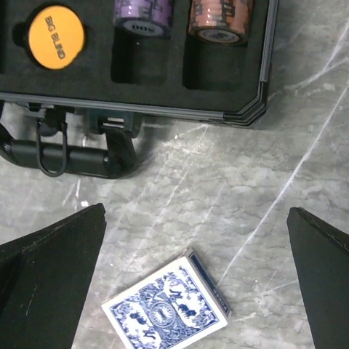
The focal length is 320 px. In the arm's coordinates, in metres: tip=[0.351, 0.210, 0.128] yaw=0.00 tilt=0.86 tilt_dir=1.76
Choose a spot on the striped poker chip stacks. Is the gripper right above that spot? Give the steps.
Striped poker chip stacks: at (142, 14)
Going straight down, the gripper lands at: (229, 190)
Error right in the image ≈ -0.045 m
Error up in the image ≈ 0.116 m
Image right, in the arm's axes = (cos(yaw), sin(yaw)) = (cos(0.00), sin(0.00)) = (1.000, 0.000)
Image up, in the arm's axes = (-sin(yaw), cos(yaw)) = (0.000, 1.000)
Move = error right * image right + error up * image up = -0.045 * (1.000, 0.000) + 0.116 * (0.000, 1.000) = (-0.045, 0.116) m
New position = tip + move = (0.351, 0.210) + (-0.045, 0.116) = (0.306, 0.326) m
Distance to move = sqrt((-0.045)^2 + 0.116^2) = 0.124 m
Lined up (within 0.02 m)? 0.124 >= 0.02, so no
